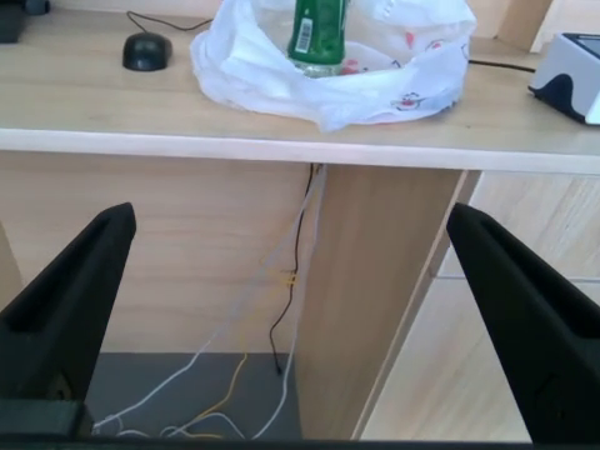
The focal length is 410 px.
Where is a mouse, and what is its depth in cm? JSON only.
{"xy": [146, 48], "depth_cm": 44.8}
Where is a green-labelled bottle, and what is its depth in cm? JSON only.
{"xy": [316, 51], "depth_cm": 44.0}
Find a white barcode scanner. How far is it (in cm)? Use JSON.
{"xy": [599, 76], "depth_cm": 36.7}
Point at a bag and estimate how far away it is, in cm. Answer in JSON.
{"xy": [408, 35], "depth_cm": 49.0}
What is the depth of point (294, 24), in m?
0.446
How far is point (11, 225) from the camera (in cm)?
92.1
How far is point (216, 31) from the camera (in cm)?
38.3
